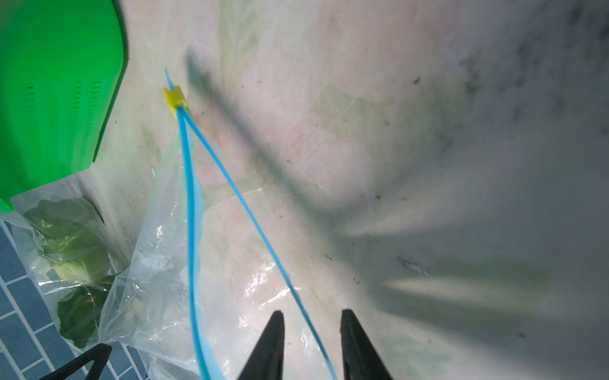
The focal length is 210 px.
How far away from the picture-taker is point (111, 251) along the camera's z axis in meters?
0.441

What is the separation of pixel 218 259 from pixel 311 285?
0.097m

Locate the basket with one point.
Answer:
(49,98)

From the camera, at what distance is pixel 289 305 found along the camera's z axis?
13.9 cm

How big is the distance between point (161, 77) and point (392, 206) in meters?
0.163

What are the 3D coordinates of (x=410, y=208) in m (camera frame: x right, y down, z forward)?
(0.037, 0.004, 0.076)

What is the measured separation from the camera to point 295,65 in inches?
3.32

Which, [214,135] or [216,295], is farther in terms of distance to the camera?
[216,295]

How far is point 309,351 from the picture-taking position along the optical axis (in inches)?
5.57

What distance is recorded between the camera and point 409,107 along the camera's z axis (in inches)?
2.63

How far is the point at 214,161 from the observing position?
0.447 ft

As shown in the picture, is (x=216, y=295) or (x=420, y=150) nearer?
(x=420, y=150)

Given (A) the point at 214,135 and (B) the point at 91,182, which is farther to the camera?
(B) the point at 91,182

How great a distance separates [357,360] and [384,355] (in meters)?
0.049

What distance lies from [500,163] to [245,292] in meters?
0.170

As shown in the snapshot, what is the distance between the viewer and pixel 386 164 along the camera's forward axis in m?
0.076

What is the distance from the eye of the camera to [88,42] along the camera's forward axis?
0.135 metres

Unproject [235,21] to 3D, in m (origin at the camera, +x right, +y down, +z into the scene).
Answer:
(-0.031, -0.072, 0.094)
